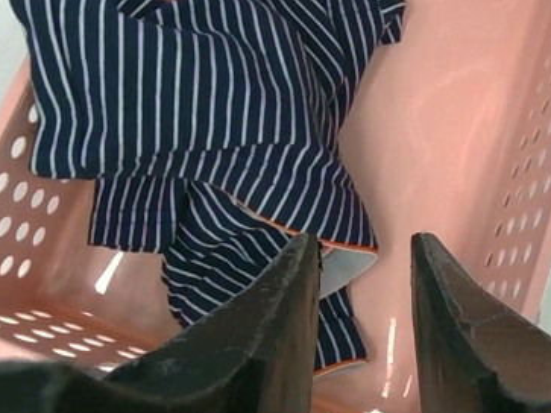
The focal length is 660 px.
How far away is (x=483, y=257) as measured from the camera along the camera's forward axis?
305mm

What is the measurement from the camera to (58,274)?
1.038 feet

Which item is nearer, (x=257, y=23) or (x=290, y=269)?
(x=290, y=269)

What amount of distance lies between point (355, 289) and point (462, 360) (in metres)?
0.240

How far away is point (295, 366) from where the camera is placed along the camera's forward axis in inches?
3.98

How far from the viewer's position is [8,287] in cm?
29.1

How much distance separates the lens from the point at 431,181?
1.057 ft

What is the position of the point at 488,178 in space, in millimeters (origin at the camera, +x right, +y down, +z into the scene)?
(108, -14, 320)

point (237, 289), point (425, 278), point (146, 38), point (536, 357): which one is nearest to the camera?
point (536, 357)

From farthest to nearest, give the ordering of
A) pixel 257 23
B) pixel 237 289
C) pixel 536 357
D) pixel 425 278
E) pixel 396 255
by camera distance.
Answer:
pixel 396 255 → pixel 237 289 → pixel 257 23 → pixel 425 278 → pixel 536 357

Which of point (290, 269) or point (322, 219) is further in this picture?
point (322, 219)

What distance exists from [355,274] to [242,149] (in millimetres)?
82

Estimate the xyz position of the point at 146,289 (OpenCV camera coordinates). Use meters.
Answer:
(-0.058, 0.038, 0.317)

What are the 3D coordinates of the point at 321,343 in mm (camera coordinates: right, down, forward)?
(22, 61, 298)

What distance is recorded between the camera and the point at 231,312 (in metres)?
0.100

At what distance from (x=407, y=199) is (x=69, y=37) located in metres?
0.171

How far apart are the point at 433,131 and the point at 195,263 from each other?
5.27 inches

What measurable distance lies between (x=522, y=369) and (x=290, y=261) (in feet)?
0.186

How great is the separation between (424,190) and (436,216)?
1.4 centimetres

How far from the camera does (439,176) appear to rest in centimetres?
32.2

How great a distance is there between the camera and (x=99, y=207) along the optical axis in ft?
0.988

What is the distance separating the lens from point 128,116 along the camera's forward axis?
243mm

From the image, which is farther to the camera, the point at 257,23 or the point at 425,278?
the point at 257,23
